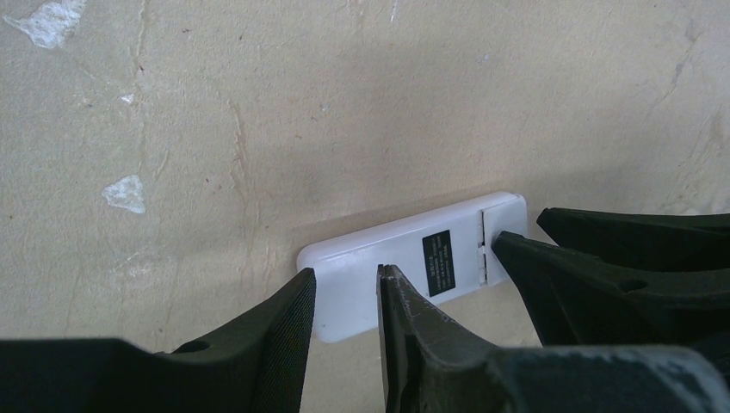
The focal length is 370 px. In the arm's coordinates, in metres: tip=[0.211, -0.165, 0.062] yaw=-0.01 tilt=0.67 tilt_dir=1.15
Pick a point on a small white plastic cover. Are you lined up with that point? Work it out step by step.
Small white plastic cover: at (345, 257)
Going straight down, the gripper lands at: (329, 239)
Offset right in the image ≈ 0.006 m
Offset up in the image ≈ -0.007 m
Image right, in the arm's axes = (cos(yaw), sin(yaw)) = (cos(-0.01), sin(-0.01)) = (1.000, -0.010)
Image up, in the arm's axes = (-sin(yaw), cos(yaw)) = (0.010, 1.000)
Move = offset right * image right + offset up * image up = 0.006 * (1.000, -0.010) + (-0.007) * (0.010, 1.000) = (0.006, -0.007) m
New position = tip + move = (0.211, -0.165) + (0.006, -0.007) = (0.217, -0.172) m
Distance to move = sqrt(0.006^2 + (-0.007)^2) = 0.009 m
Lined up (within 0.02 m)? 0.009 < 0.02, so yes
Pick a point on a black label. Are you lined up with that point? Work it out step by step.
Black label: at (436, 243)
Going straight down, the gripper lands at: (329, 239)
Offset right in the image ≈ 0.057 m
Offset up in the image ≈ -0.005 m
Image right, in the arm's axes = (cos(yaw), sin(yaw)) = (cos(-0.01), sin(-0.01)) = (1.000, -0.010)
Image up, in the arm's axes = (-sin(yaw), cos(yaw)) = (0.010, 1.000)
Move = offset right * image right + offset up * image up = 0.057 * (1.000, -0.010) + (-0.005) * (0.010, 1.000) = (0.057, -0.006) m
New position = tip + move = (0.211, -0.165) + (0.057, -0.006) = (0.268, -0.171) m
Distance to move = sqrt(0.057^2 + (-0.006)^2) = 0.057 m
Lined up (within 0.02 m)? 0.057 >= 0.02, so no
